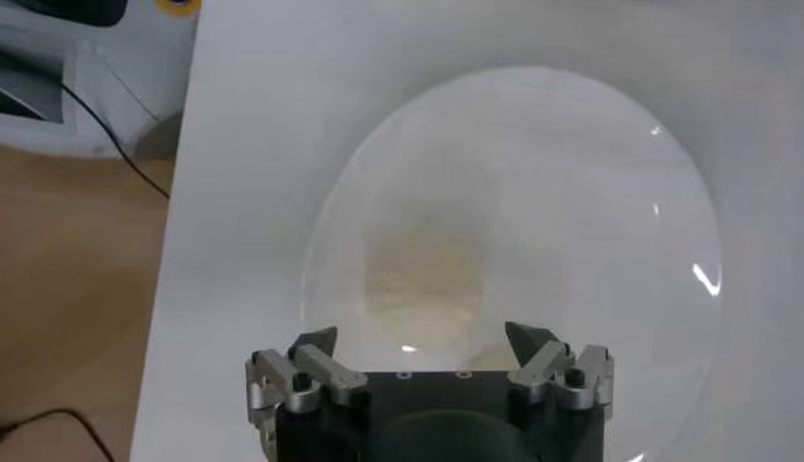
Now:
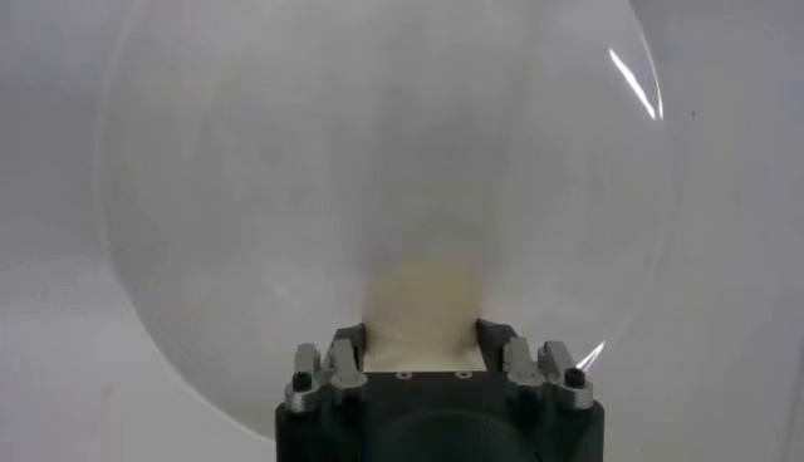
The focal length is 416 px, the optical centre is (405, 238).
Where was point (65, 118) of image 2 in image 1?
[276, 228]
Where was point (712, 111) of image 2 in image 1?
[755, 248]
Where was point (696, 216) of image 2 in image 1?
[738, 332]
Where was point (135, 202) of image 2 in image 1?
[323, 297]
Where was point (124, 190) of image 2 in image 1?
[318, 288]
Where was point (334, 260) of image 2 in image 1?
[453, 348]
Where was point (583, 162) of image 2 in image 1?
[650, 285]
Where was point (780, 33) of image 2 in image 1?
out of view
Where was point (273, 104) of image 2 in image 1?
[425, 229]
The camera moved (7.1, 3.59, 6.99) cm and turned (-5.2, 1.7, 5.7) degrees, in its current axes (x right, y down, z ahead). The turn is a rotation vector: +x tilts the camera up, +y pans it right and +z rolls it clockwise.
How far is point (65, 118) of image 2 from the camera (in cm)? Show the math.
Match in image 1: (276, 228)
Lens distortion: small
Without the rotation = (276, 228) rotated by (5.2, -1.7, -5.7) degrees = (259, 204)
Parallax in x = 259 - 65 = 194 px
Pixels from centre = 259 - 405 = -146 px
Depth = (focal length * move right - pixels from centre * move ahead) / parallax = (416 * 7.1 - (-146) * 6.99) / 194 = (2953.6 - (-1020.54)) / 194 = 3974.14 / 194 = 20.5 cm
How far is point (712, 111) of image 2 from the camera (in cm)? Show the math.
Match in image 1: (755, 248)
Lens distortion: small
Without the rotation = (755, 248) rotated by (5.2, -1.7, -5.7) degrees = (734, 177)
Parallax in y = 177 - 111 = 66 px
Pixels from centre = 177 - 238 = -61 px
Depth = (focal length * move down - pixels from centre * move ahead) / parallax = (416 * 3.59 - (-61) * 6.99) / 66 = (1493.44 - (-426.39)) / 66 = 1919.83 / 66 = 29.1 cm
